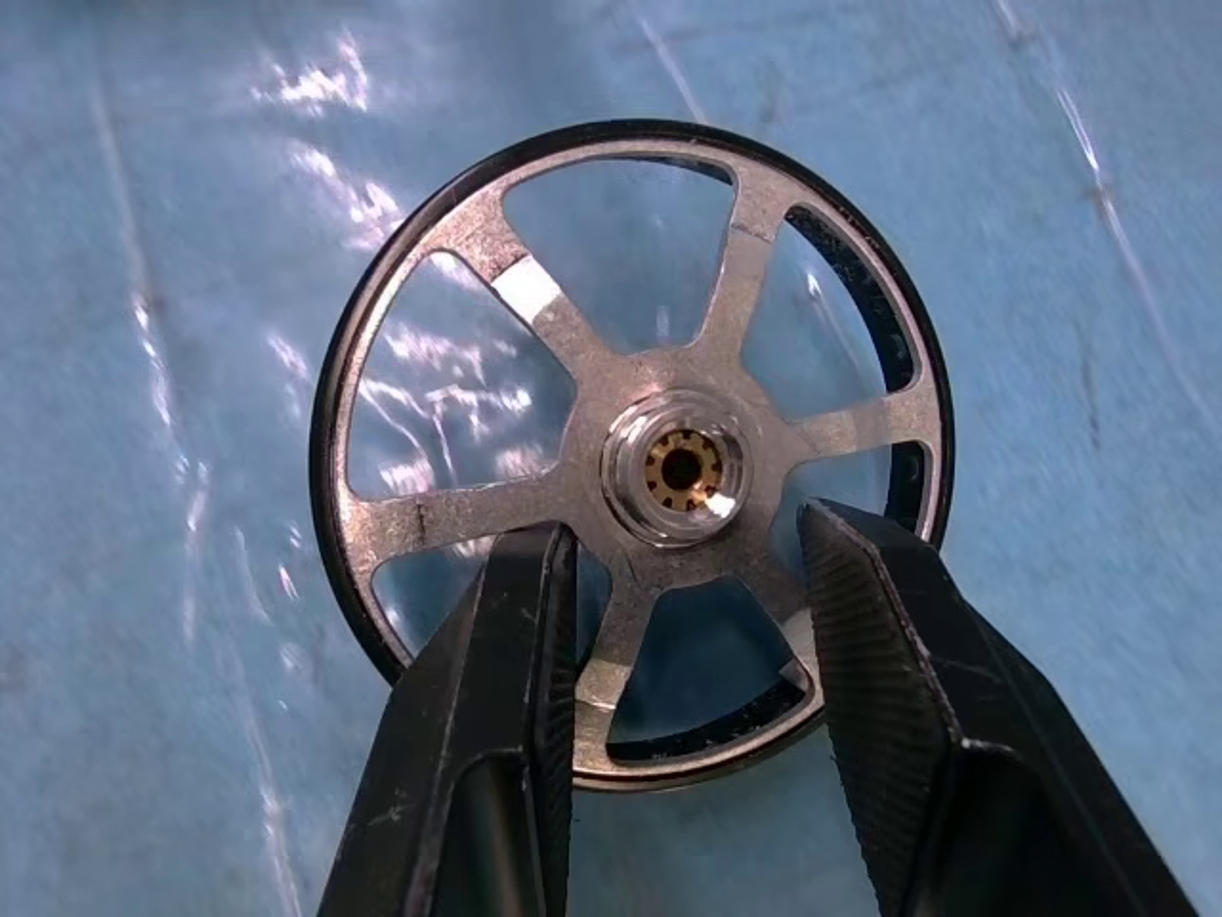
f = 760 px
### 3 centimetres wide hole, the hub @ 676,463 pass or not
Write 1 for yes and 0 for no.
1

